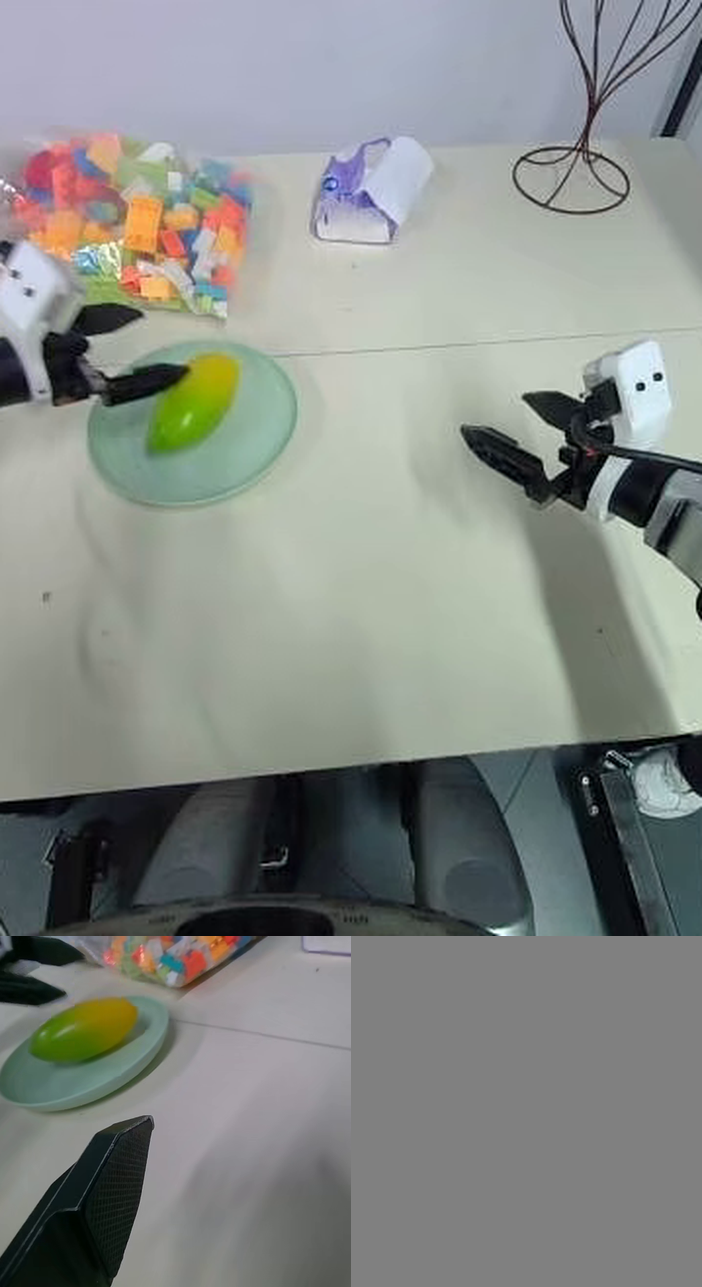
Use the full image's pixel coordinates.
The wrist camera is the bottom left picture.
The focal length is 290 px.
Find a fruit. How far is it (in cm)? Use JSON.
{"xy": [83, 1027], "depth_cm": 27.1}
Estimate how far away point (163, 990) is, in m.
0.395
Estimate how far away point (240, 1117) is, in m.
0.211
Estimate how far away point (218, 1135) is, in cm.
20.5
